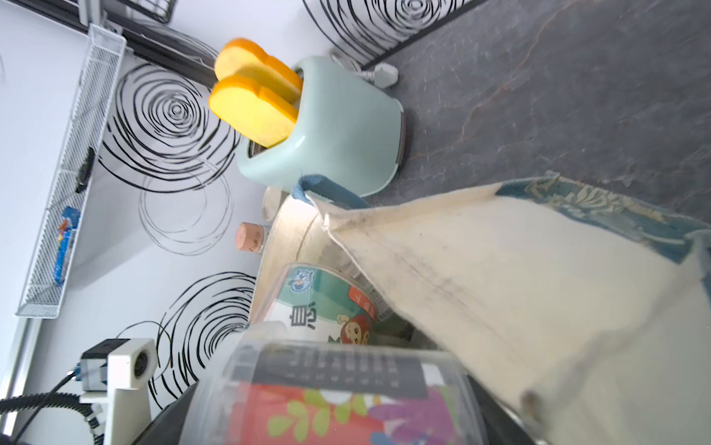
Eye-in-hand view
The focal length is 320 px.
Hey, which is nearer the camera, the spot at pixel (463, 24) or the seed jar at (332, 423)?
seed jar at (332, 423)
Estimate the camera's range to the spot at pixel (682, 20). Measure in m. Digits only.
0.251
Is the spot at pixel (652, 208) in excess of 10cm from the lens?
yes
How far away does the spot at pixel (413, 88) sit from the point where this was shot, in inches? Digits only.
18.0
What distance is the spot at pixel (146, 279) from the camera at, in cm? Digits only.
62.5
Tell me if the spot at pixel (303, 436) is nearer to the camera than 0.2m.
yes
